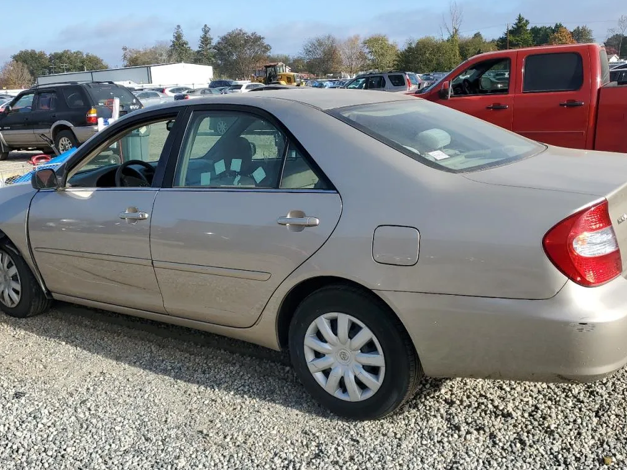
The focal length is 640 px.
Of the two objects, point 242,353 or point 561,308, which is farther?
point 242,353

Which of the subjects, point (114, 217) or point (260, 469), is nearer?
point (260, 469)

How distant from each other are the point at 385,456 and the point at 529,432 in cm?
72

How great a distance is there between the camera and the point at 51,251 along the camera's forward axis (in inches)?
171

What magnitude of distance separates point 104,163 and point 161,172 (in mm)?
933

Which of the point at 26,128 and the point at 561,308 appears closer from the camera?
the point at 561,308

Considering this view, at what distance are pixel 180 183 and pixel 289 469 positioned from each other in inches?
68.9

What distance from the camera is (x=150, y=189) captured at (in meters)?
3.85

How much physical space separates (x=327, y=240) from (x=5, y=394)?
2.15m

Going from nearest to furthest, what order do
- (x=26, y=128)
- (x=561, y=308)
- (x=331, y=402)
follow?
(x=561, y=308) → (x=331, y=402) → (x=26, y=128)

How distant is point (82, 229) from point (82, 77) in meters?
43.6

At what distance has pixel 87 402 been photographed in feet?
11.7

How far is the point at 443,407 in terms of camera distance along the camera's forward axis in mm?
3374

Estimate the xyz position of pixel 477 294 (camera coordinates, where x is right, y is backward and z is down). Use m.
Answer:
(0.70, -2.76, 0.25)

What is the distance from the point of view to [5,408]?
352 centimetres

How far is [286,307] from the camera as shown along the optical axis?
11.2 feet

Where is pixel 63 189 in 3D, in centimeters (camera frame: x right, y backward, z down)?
(-170, -432, -31)

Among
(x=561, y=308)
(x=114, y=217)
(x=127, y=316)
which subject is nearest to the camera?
(x=561, y=308)

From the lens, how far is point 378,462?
2924 mm

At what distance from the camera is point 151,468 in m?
2.93

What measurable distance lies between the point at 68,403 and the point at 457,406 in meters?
2.13

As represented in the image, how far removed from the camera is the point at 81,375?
12.8 feet

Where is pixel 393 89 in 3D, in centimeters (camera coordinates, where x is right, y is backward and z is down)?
(284, -2310, -516)
